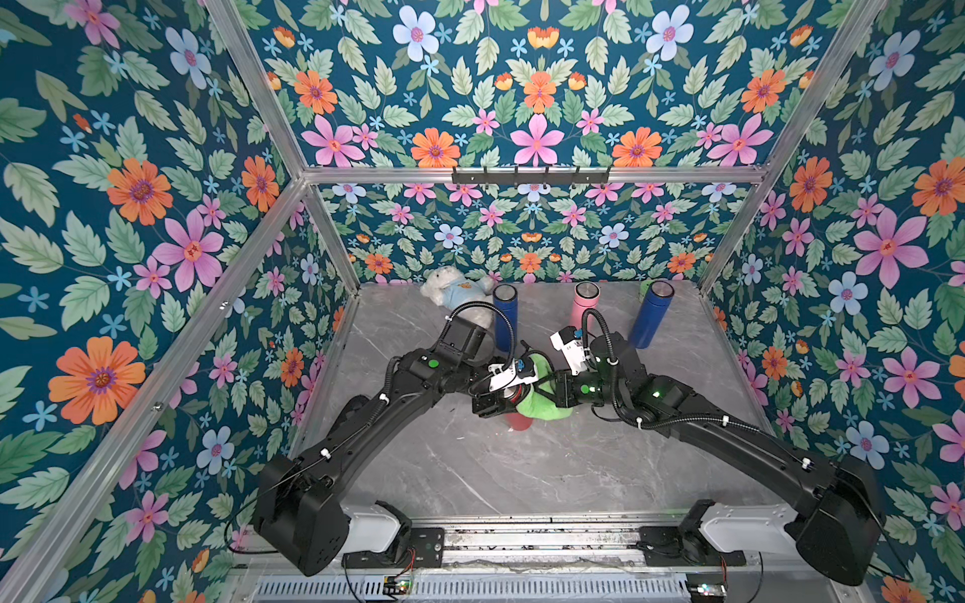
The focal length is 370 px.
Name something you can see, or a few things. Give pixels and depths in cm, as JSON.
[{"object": "blue thermos", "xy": [651, 313], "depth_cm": 96.5}]
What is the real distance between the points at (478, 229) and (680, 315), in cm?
68.2
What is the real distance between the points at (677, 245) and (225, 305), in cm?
116.6
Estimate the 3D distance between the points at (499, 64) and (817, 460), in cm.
86.2
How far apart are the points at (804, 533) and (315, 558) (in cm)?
56.8
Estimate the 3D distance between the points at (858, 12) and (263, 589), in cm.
157.8
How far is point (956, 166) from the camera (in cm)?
56.5
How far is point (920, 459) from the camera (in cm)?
62.5
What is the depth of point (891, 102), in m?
0.661
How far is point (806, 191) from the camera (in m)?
0.851
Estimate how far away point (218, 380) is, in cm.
72.2
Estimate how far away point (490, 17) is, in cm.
70.6
